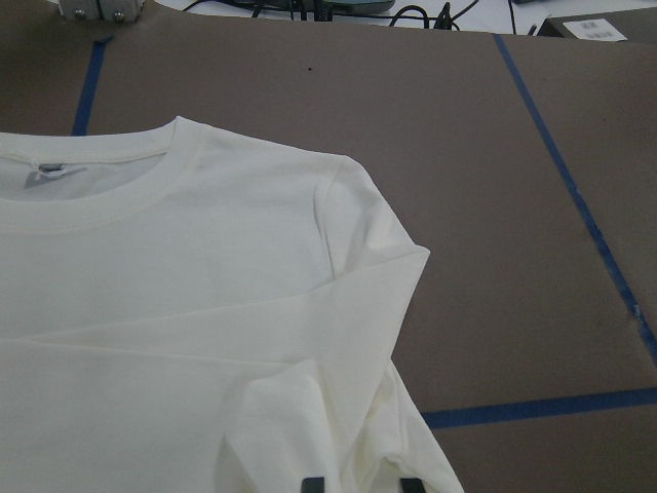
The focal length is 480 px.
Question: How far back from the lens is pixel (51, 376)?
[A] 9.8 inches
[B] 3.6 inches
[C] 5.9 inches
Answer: A

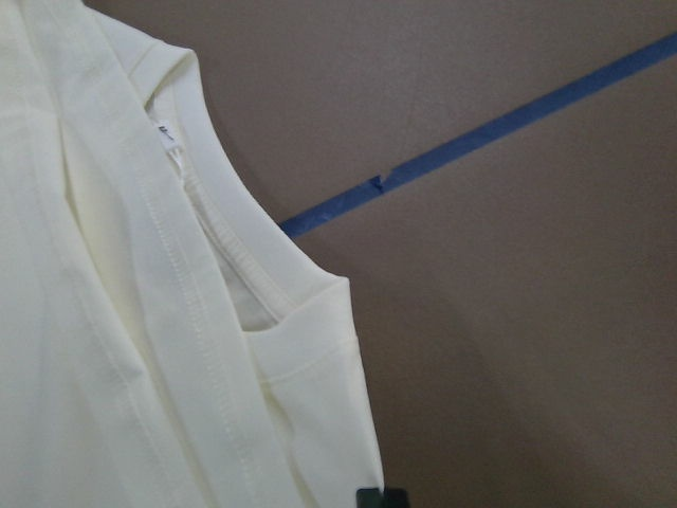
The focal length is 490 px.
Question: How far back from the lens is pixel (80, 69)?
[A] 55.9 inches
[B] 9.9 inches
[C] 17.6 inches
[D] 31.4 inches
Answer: B

